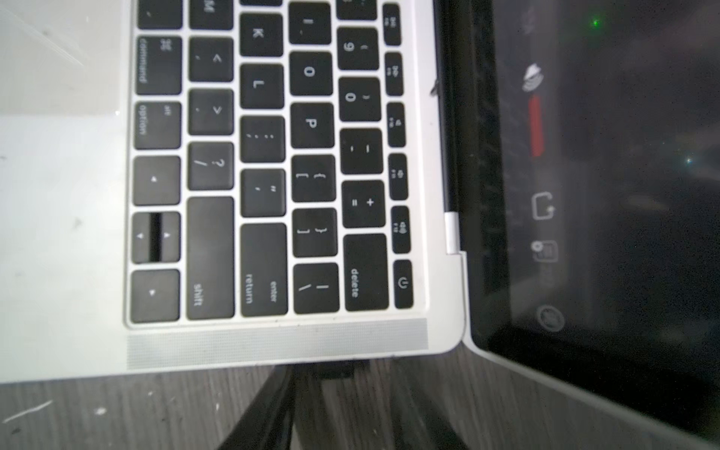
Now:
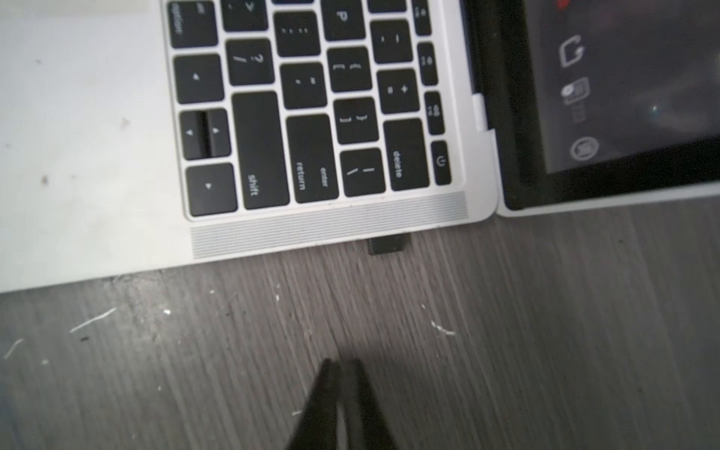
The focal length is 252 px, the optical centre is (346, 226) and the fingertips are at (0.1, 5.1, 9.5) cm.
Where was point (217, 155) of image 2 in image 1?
[166, 260]
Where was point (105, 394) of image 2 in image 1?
out of view
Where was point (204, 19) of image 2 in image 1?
[170, 121]
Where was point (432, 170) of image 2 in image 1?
[393, 292]
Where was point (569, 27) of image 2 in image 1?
[541, 180]
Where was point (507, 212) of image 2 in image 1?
[472, 346]
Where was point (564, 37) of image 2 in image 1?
[537, 189]
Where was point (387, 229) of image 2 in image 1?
[336, 354]
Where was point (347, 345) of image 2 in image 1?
out of view
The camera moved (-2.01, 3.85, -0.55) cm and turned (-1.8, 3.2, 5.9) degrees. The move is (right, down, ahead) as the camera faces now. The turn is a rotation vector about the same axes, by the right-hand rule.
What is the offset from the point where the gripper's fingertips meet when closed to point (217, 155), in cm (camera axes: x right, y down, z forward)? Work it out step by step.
In image 1: (166, 260)
Lens distortion: small
With the camera's turn undone = (166, 260) rotated by (1.8, -3.2, -5.9) degrees = (149, 273)
Shift in y = 273 - 155 = 118 px
Pixels from centre = 273 - 226 = 47 px
Depth = (focal length * move down - pixels from centre * move ahead) / shift = (252 * 3.85 - 47 * (-0.55)) / 118 = (970.2 - (-25.85)) / 118 = 996.05 / 118 = 8.4 cm
Right of the camera: about -4.3 cm
Down from the camera: about -2.2 cm
From the fingertips = (right, down, depth) - fingertips = (-4.3, -2.2, 8.4) - (0.1, 5.1, 9.5) = (-4.4, -7.3, -1.1) cm
Between the fingers? no
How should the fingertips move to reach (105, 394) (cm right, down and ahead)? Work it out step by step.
In image 1: out of view, so can't triangulate
Depth: about 9.0 cm
Right of the camera: about -8.6 cm
Down from the camera: about 5.6 cm
From the fingertips = (right, down, depth) - fingertips = (-8.6, 5.6, 9.0) - (0.1, 5.1, 9.5) = (-8.7, 0.5, -0.5) cm
Between the fingers? no
